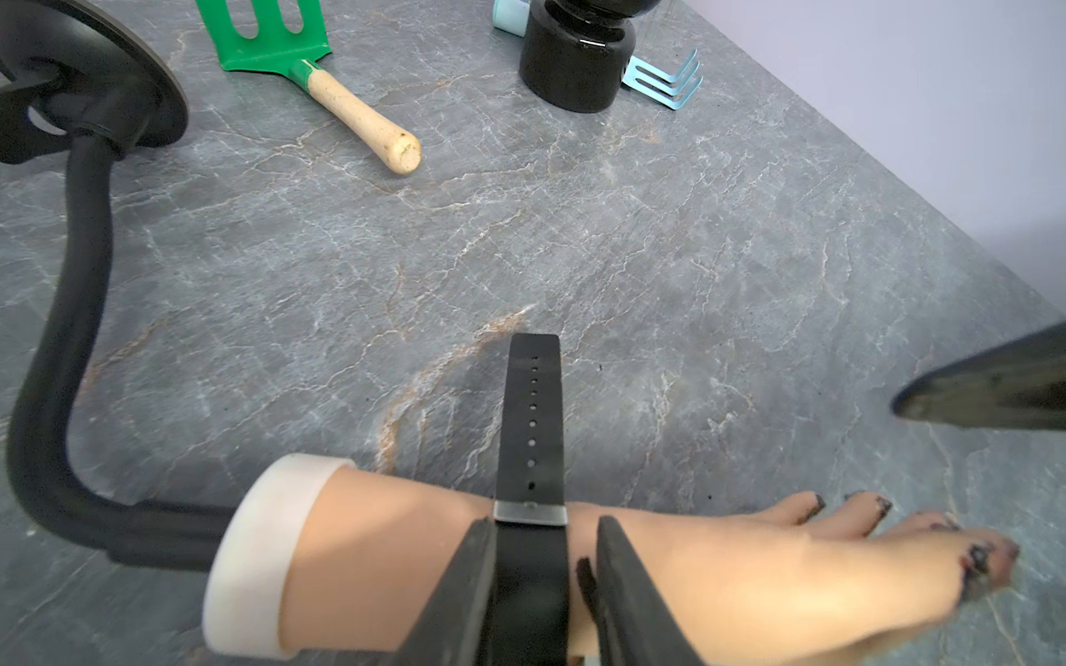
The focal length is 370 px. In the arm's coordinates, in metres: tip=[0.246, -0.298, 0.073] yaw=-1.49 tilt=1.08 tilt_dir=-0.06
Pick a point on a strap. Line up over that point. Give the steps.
Strap: at (531, 614)
Going straight down, the gripper lands at: (538, 539)
Gap right in the image ≈ -0.005 m
Gap up in the image ≈ -0.015 m
Image right, in the arm's axes = (cos(yaw), sin(yaw)) = (cos(-1.49), sin(-1.49)) = (0.081, -0.997)
Image up, in the arm's axes = (-sin(yaw), cos(yaw)) = (0.997, 0.081)
Move = gap right * image right + gap up * image up = -0.005 * (0.081, -0.997) + (-0.015) * (0.997, 0.081) = (-0.015, 0.004) m
Target = tip + move = (0.246, -0.298) + (-0.015, 0.004) = (0.231, -0.294) m
Distance to move = sqrt((-0.015)^2 + 0.004^2) = 0.016 m
Lined up before the move (within 0.02 m)? 0.016 < 0.02, so yes
